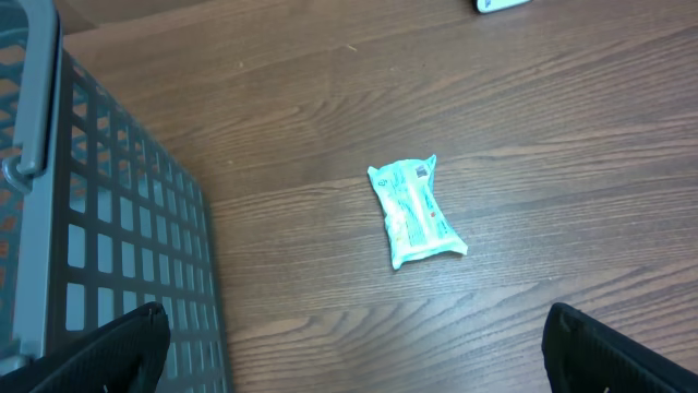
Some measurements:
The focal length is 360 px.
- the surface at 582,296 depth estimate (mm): 369
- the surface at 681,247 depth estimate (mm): 370
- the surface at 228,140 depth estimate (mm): 501
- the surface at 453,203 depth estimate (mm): 422
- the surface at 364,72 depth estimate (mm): 503
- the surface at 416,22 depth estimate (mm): 519
